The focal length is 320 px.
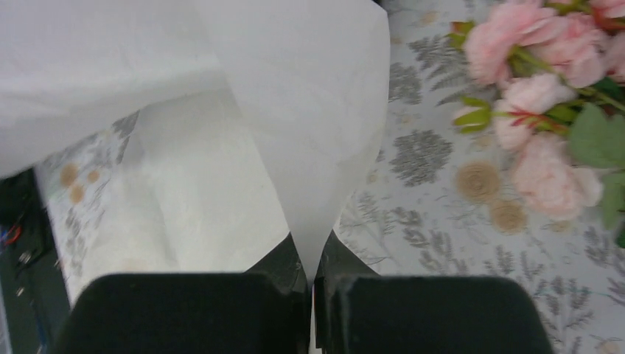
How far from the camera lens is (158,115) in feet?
1.50

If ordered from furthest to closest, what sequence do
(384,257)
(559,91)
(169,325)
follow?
(384,257), (559,91), (169,325)

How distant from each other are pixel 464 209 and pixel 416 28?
0.21 m

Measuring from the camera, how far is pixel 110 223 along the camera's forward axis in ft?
1.47

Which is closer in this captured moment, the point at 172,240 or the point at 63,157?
the point at 172,240

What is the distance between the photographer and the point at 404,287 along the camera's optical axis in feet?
0.11

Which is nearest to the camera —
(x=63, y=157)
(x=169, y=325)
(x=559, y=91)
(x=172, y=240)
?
(x=169, y=325)

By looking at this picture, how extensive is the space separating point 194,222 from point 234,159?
0.307 feet

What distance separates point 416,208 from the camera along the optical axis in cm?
31.9

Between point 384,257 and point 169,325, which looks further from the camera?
point 384,257

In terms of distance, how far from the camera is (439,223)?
31.0cm

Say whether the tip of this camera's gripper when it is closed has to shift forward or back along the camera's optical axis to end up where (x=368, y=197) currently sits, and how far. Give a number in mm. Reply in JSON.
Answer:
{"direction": "forward", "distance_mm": 188}

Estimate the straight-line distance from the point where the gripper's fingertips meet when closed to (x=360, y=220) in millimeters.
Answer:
193

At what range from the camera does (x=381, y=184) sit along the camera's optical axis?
0.34m

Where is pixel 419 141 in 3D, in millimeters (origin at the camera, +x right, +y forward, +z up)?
(109, 332, 41)

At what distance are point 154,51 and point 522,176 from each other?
1.061ft

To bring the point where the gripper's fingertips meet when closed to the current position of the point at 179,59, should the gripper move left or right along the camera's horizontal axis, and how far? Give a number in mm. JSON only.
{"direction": "left", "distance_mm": 112}

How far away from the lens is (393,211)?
12.85 inches

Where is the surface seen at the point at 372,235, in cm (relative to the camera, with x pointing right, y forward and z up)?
(5.9, 32.8, -5.6)

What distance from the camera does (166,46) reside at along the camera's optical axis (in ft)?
0.85

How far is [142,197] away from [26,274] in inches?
9.18

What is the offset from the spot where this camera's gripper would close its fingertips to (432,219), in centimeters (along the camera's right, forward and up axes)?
(11.6, 16.4, -2.0)

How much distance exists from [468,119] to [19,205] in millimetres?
638

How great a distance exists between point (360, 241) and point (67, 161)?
0.48m

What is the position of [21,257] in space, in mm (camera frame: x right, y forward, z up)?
(-447, 480, -117)

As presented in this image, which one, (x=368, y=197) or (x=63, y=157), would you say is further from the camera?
(x=63, y=157)

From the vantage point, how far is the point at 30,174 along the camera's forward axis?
52.3cm
